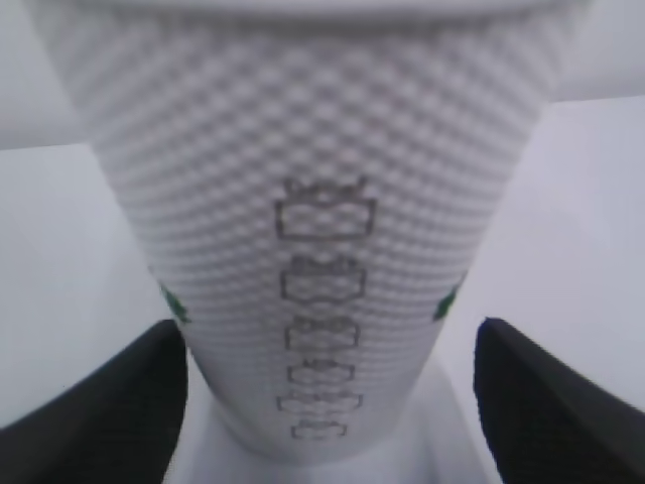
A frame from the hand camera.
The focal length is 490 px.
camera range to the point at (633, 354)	14 centimetres.
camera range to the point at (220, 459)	12 centimetres.
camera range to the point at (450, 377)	14 centimetres.
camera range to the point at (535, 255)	18 centimetres.
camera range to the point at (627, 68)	31 centimetres.
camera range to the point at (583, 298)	16 centimetres.
